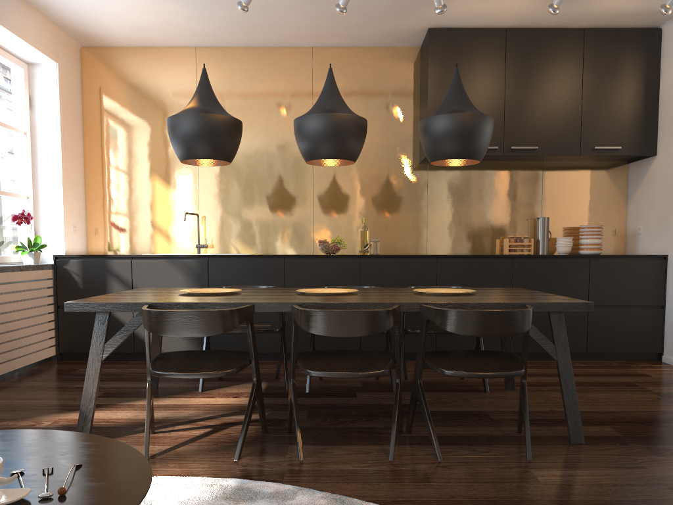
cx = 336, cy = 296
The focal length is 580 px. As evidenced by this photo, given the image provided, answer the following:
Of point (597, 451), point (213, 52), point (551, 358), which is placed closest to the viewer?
point (597, 451)

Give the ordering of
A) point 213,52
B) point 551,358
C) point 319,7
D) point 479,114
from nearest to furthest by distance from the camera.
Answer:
point 479,114
point 319,7
point 551,358
point 213,52

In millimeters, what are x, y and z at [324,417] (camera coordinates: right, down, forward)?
(-67, 672, 3213)

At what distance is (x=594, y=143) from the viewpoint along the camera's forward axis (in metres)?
4.94

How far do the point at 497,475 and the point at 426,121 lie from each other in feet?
6.06

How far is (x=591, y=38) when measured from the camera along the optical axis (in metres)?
4.87

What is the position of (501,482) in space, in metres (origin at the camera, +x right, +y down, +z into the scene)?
(0.66, 0.74, 2.31)

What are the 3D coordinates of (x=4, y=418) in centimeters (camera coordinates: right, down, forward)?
(-183, 67, 320)

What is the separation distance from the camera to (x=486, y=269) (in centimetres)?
479

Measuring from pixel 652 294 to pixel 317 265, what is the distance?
279 cm

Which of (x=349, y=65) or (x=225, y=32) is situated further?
(x=349, y=65)

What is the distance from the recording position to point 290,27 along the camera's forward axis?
4870mm

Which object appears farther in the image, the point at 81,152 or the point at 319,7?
the point at 81,152

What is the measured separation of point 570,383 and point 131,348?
3488 millimetres

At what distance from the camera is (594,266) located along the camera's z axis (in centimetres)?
479

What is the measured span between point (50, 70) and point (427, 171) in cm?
338

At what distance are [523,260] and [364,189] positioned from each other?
5.25 feet

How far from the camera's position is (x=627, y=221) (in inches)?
214

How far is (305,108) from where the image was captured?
538 centimetres

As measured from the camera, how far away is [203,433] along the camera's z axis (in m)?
2.94

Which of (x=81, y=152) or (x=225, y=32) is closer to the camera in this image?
(x=225, y=32)

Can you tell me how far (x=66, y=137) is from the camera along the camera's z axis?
200 inches

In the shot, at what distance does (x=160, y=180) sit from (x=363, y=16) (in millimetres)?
2327
